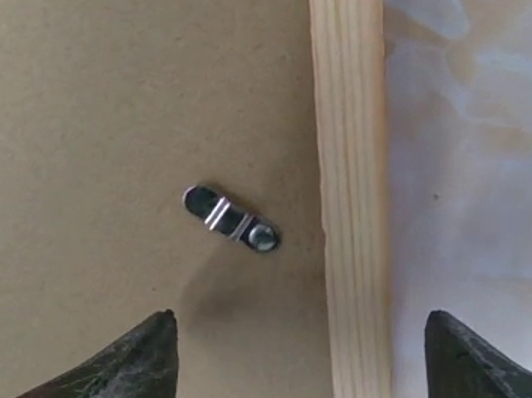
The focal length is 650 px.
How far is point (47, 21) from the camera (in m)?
0.142
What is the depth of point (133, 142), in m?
0.151
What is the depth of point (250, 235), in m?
0.157
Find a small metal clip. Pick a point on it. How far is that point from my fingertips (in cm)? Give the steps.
Where the fingertips would meet: at (301, 328), depth ≈ 14.9 cm
Small metal clip: at (208, 204), depth ≈ 15.4 cm
Ahead = object depth − fingertip depth = 15.4 − 14.9 = 0.5 cm
Right of the fingertips ≈ -2.2 cm
Down from the fingertips ≈ -2.8 cm
Straight-line distance = √(ahead² + right² + down²) = √(0.5² + (-2.2)² + (-2.8)²) = 3.6 cm
